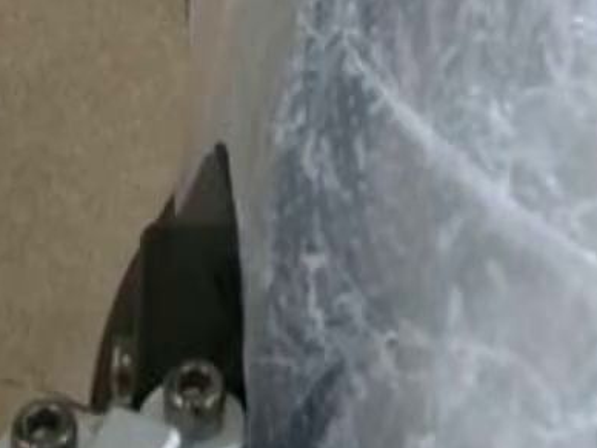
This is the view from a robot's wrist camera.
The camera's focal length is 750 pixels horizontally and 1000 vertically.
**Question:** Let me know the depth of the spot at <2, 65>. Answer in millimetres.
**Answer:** Estimated at 478 millimetres.

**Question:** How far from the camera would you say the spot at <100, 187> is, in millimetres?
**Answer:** It's 472 millimetres away.

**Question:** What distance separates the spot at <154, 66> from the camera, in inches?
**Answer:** About 20 inches.

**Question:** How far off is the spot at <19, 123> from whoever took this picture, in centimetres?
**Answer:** It's about 47 centimetres away.

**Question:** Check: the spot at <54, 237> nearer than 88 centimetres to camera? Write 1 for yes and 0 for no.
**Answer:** 1

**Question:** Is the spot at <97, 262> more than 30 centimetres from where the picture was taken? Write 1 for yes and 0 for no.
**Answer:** 1

